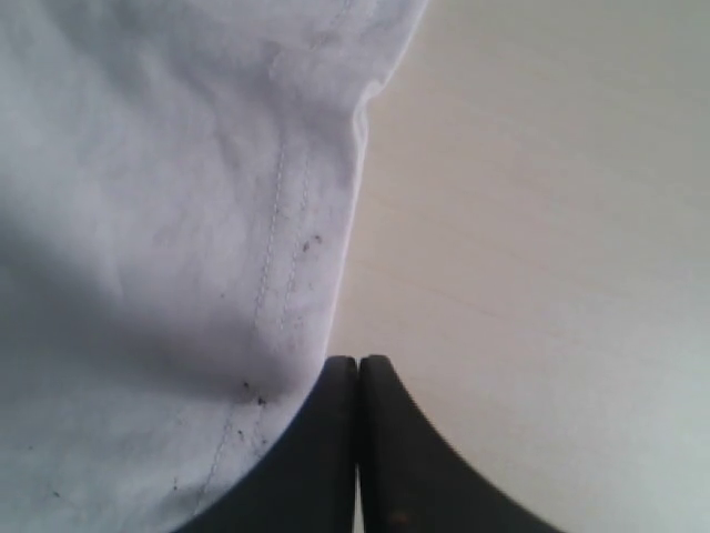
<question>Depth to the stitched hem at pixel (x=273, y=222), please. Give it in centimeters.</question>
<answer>13.7</answer>
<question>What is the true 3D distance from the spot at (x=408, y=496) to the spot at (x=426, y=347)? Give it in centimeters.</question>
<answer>7.9</answer>
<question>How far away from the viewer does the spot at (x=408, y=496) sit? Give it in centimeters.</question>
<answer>6.8</answer>
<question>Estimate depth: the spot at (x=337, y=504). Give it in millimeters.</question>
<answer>66</answer>
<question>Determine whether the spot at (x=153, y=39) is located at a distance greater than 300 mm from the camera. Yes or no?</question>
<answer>no</answer>
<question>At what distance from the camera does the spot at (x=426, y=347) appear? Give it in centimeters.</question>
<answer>14.6</answer>
